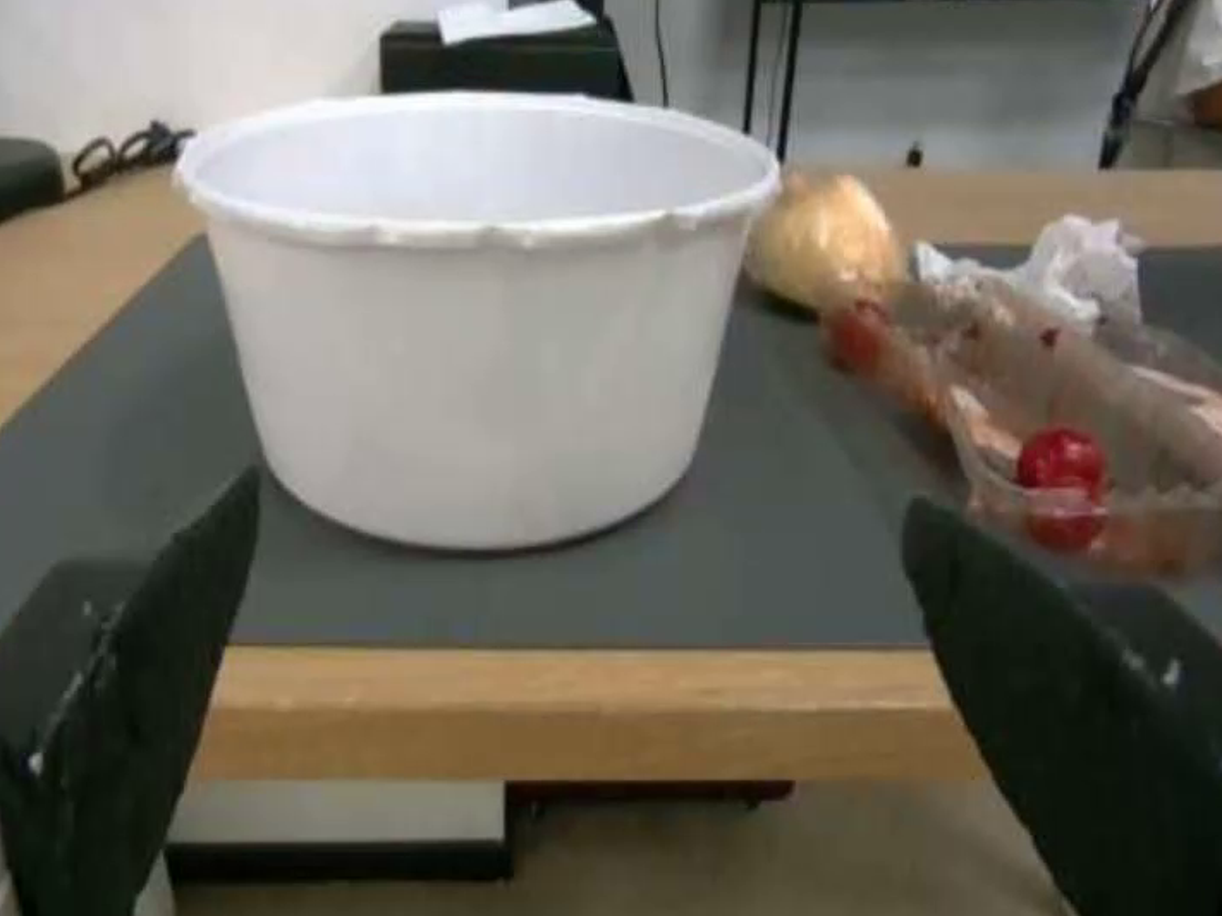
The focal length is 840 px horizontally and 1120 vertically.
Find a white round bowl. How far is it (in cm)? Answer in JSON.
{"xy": [476, 284], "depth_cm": 25.3}
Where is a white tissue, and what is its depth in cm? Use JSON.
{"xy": [1078, 272], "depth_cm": 47.2}
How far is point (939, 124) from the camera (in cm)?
297.9
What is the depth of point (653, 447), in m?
0.310
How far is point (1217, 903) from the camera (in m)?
0.076
